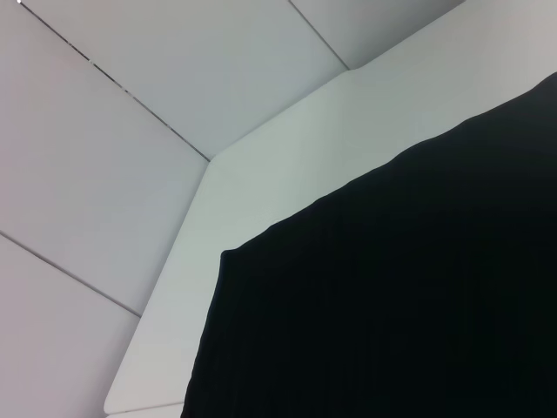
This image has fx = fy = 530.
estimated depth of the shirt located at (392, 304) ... 20 inches
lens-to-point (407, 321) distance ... 19 inches
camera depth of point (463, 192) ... 21 inches
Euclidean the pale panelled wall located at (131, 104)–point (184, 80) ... 5 inches
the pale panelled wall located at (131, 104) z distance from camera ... 42 inches
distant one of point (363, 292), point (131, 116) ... point (131, 116)
